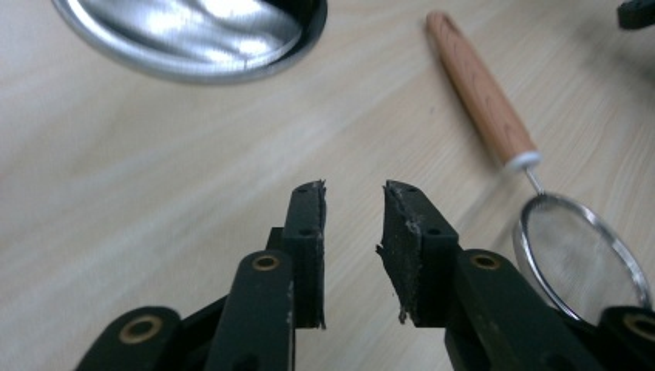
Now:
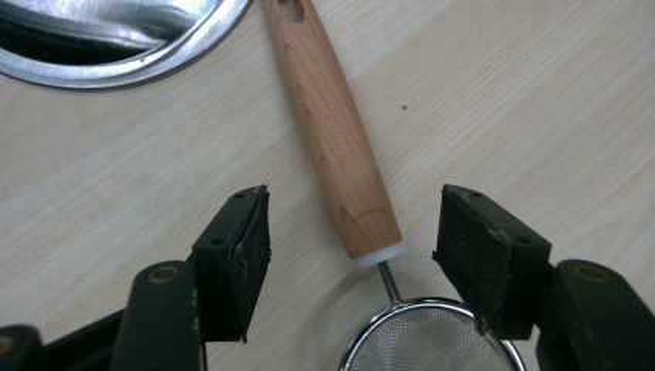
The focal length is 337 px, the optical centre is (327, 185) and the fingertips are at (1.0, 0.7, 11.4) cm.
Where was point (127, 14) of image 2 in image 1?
[244, 24]
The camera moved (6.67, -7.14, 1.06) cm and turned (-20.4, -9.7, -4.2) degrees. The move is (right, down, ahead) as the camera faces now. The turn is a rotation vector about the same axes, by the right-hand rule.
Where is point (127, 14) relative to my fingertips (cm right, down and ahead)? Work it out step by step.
Match in image 1: (244, 24)
Lens distortion: small
Without the rotation = (244, 24) rotated by (20.4, 9.7, 4.2) degrees = (308, -160)
Parallax in x = 308 − 127 = 181 px
Pixels from centre = 308 − 327 = -19 px
Depth = (focal length × move right − pixels from centre × move ahead) / parallax = (337 × 6.67 − (-19) × 1.06) / 181 = (2247.79 − (-20.14)) / 181 = 2267.93 / 181 = 12.5 cm
Right of the camera = (x − centre x) × depth / focal length = (127 − 327) × 12.5 / 337 = -7.4 cm
Down from the camera = (y − centre y) × depth / focal length = (14 − 185) × 12.5 / 337 = -6.3 cm
Offset = (right, down, depth) − fingertips = (-7.4, -6.3, 12.5) − (1.0, 0.7, 11.4) = (-8.4, -7.0, 1.1) cm
Between the fingers? no
